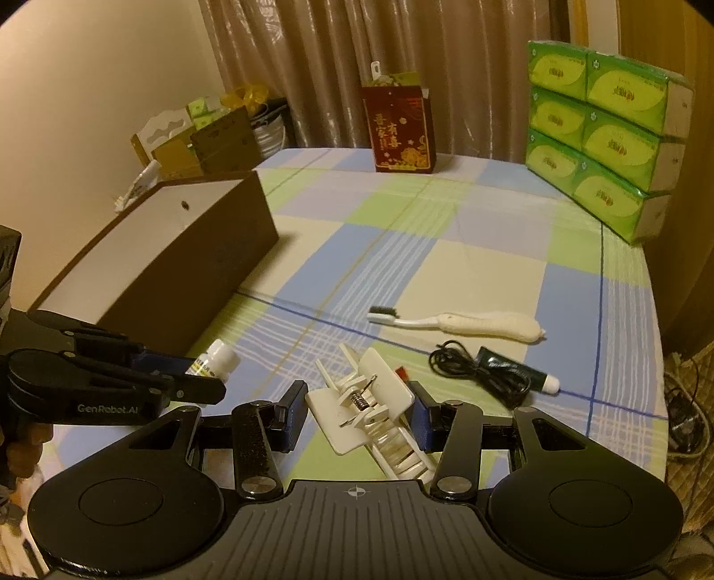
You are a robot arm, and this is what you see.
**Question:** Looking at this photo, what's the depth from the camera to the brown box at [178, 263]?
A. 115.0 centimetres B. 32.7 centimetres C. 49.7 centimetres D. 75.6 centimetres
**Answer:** B. 32.7 centimetres

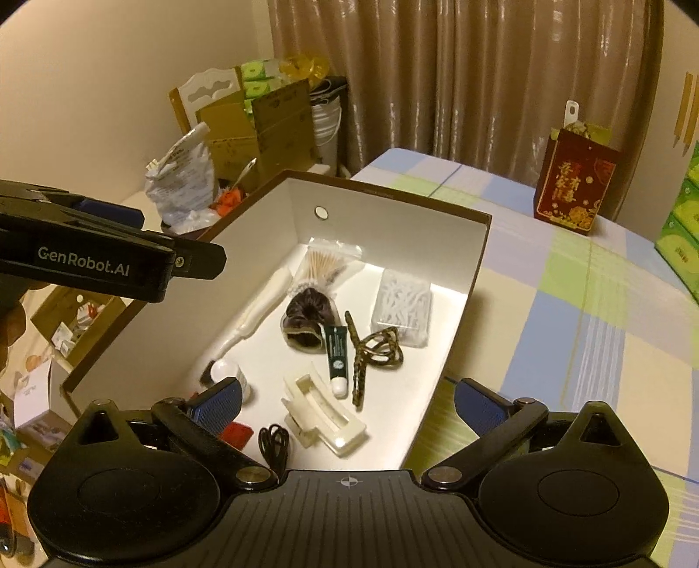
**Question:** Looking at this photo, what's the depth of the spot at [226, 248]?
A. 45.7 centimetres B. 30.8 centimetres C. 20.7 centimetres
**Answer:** B. 30.8 centimetres

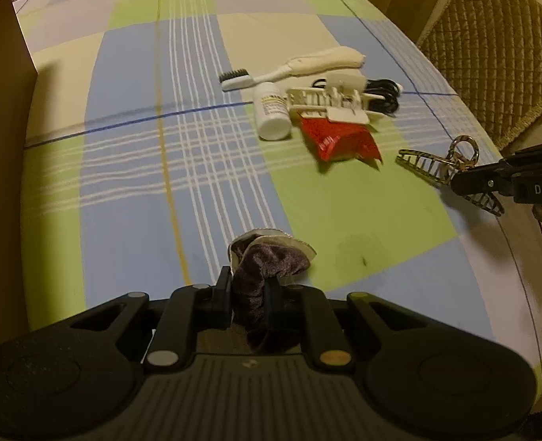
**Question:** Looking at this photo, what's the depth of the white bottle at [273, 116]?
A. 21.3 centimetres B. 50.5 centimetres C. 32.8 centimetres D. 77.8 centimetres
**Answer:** A. 21.3 centimetres

